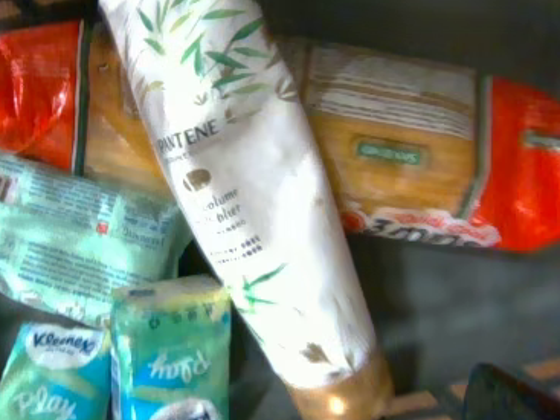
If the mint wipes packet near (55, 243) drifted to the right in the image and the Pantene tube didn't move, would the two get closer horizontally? Yes.
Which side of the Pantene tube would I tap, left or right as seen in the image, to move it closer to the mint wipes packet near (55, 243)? Right.
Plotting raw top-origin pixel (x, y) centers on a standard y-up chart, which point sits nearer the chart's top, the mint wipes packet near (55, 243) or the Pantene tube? The mint wipes packet.
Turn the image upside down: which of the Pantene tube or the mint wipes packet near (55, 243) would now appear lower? The Pantene tube.
